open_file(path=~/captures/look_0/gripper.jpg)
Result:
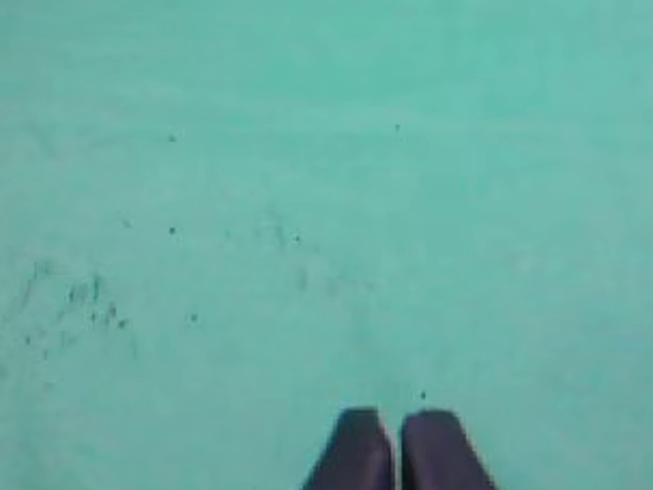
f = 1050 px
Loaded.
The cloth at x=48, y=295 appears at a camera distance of 34.6 cm.
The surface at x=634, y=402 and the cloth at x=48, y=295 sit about 18.5 cm from each other.
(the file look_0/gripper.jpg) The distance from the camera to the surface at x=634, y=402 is 28.6 cm.
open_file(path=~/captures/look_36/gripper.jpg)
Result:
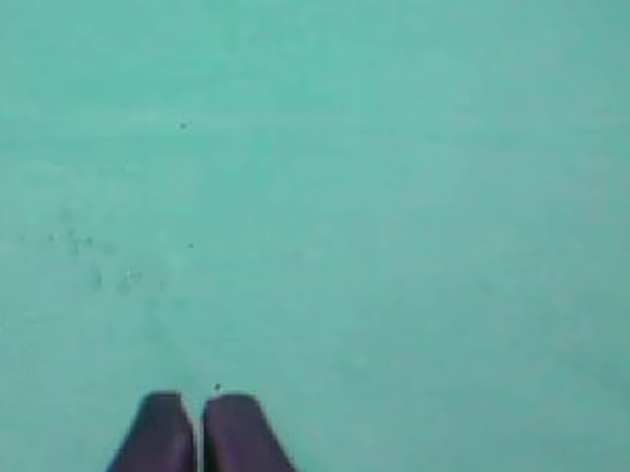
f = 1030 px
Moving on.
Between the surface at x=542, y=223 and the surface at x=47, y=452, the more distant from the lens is the surface at x=542, y=223.
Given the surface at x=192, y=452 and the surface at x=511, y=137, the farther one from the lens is the surface at x=511, y=137.
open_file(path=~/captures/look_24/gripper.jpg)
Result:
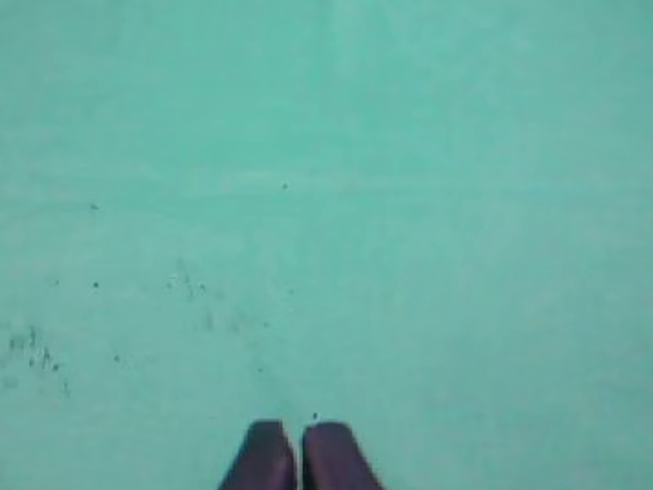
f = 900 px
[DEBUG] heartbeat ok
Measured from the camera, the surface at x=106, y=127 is 44.7 cm away.
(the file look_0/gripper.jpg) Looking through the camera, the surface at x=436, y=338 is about 31.3 cm away.
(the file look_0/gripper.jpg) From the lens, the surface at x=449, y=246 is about 34.1 cm away.
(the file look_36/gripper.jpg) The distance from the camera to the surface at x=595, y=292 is 31.9 cm.
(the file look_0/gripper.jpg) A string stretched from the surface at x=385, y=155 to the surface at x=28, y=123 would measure 14.4 cm.
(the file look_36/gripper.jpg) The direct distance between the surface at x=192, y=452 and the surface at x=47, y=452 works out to 19.7 cm.
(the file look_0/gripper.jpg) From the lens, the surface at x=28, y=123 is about 42.1 cm away.
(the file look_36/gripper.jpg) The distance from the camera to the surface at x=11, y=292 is 32.8 cm.
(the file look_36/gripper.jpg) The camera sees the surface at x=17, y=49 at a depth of 43.9 cm.
